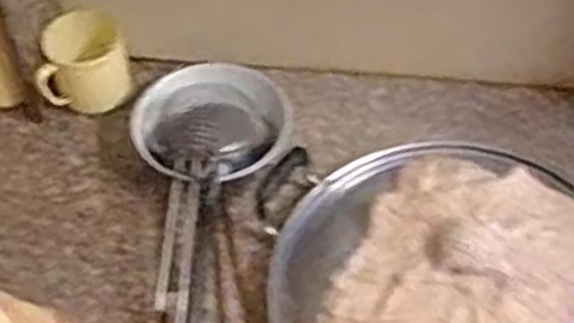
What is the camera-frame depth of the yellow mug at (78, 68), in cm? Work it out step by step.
Edge pixels: (83, 8), (83, 114)
True size across the line of sight ≈ 13.5 cm
Apparent size = 114 − 8 = 106 px
Focal length ≈ 860 px
Depth = focal length × true size / apparent size = 860 × 13.5 / 106 = 109.5 cm
